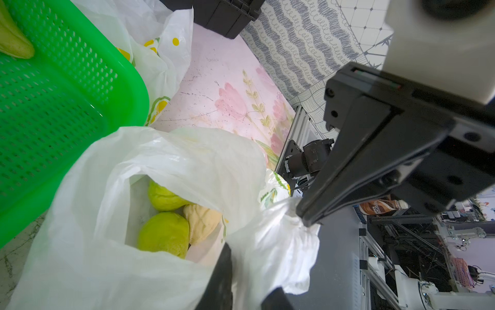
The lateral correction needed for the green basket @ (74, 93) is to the left.
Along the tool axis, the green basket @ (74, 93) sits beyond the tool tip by 20.2 centimeters.
